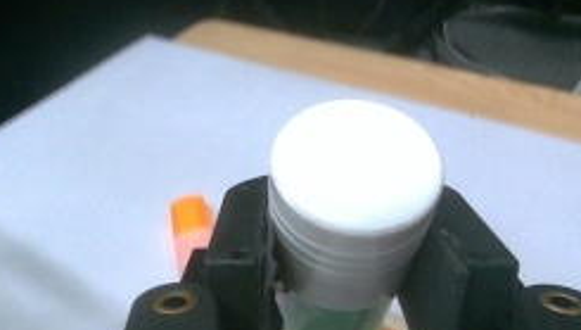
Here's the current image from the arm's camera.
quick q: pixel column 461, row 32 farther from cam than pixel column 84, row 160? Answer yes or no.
Yes
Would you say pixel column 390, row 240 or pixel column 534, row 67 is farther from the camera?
Pixel column 534, row 67
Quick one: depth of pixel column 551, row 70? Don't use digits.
One hundred sixty centimetres
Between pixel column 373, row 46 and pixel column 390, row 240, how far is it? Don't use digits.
One hundred sixty-four centimetres
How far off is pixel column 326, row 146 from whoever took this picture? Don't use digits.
Eight centimetres
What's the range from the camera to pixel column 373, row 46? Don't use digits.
One hundred sixty-five centimetres
